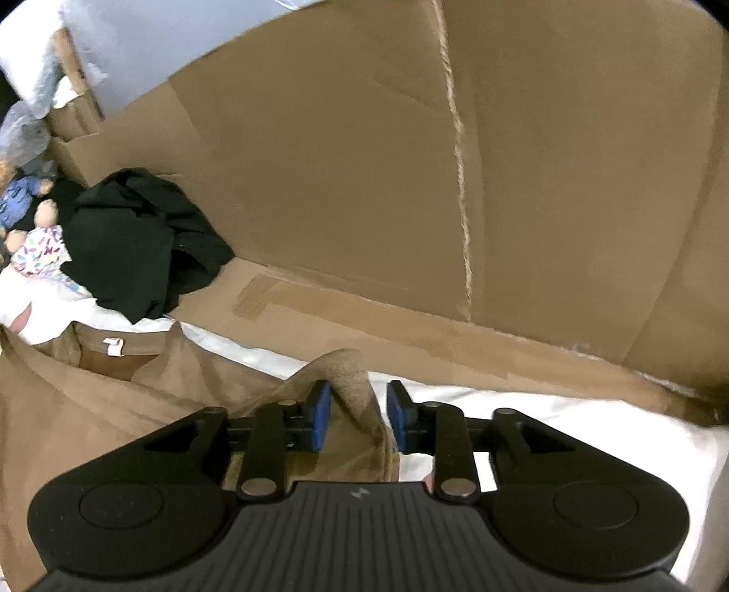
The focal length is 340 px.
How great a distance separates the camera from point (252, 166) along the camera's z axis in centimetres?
23.4

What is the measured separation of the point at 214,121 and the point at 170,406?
0.21 meters

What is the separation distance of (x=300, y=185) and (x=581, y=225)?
17.7 centimetres

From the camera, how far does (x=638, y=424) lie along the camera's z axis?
0.423ft

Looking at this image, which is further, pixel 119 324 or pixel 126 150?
pixel 126 150

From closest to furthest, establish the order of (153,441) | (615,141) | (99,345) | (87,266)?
(153,441), (615,141), (99,345), (87,266)

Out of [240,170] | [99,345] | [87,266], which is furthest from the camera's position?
[87,266]

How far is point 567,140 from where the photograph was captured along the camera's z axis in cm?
10.9

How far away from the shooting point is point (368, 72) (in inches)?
5.16

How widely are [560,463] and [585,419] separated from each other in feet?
0.38

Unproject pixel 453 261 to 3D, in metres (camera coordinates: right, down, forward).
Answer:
(0.056, -0.029, 0.203)

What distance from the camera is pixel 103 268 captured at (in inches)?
12.15

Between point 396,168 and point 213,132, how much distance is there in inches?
6.26

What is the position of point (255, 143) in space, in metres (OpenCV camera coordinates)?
(-0.075, -0.116, 0.210)

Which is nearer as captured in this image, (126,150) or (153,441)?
(153,441)

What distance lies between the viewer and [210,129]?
220 mm

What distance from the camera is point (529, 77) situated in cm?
9.7

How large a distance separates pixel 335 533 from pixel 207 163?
0.32 m

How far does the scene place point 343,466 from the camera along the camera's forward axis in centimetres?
14.8

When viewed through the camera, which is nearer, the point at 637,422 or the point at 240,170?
the point at 637,422

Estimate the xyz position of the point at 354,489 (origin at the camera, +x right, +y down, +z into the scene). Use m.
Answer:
(-0.001, 0.034, 0.057)

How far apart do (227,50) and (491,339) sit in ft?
0.85

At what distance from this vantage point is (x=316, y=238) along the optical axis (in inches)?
10.29
